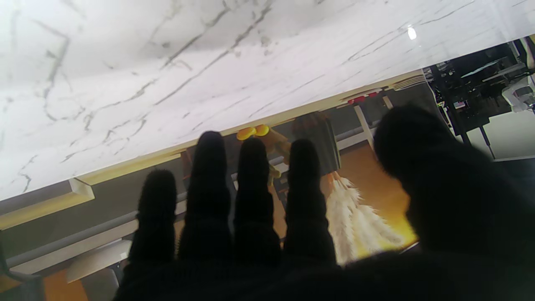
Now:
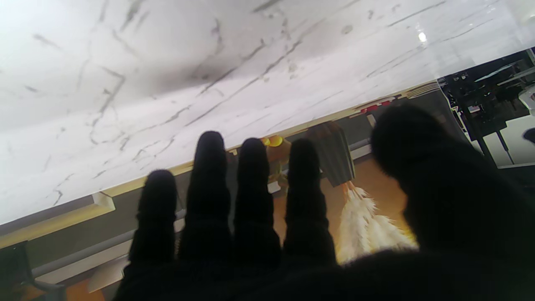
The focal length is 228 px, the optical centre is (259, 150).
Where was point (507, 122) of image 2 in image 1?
[490, 118]
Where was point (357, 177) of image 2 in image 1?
[342, 167]
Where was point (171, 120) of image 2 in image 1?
[137, 96]
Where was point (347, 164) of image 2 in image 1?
[333, 155]
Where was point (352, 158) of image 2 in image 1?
[339, 148]
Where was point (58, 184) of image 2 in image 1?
[22, 166]
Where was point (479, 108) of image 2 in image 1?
[464, 104]
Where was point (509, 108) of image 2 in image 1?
[492, 104]
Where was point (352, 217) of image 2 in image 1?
[337, 206]
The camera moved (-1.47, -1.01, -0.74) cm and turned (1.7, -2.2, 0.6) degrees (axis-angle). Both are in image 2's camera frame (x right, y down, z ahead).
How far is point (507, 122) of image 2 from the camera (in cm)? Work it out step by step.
In image 1: (490, 118)
Lens distortion: too large to triangulate
Estimated depth: about 239.9 cm
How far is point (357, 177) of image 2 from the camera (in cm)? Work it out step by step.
In image 1: (342, 167)
Lens distortion: small
With the camera's turn undone = (342, 167) rotated by (-1.7, 2.2, -0.6) degrees = (353, 173)
Disparity in x = 353 - 357 = -4 px, too small to triangulate
Estimated depth: about 71.1 cm
